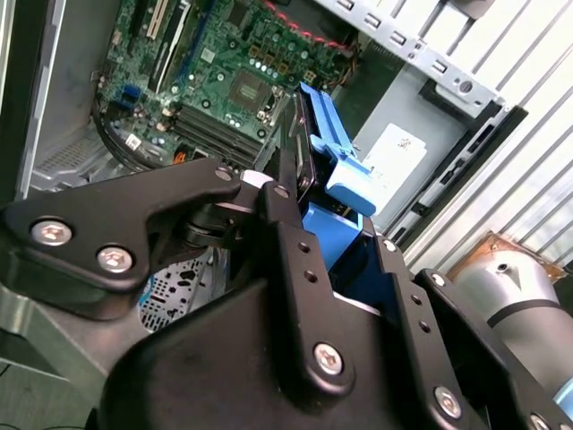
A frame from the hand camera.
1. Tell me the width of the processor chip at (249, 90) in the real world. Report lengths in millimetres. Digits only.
42
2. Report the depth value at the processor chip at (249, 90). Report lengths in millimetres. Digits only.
412
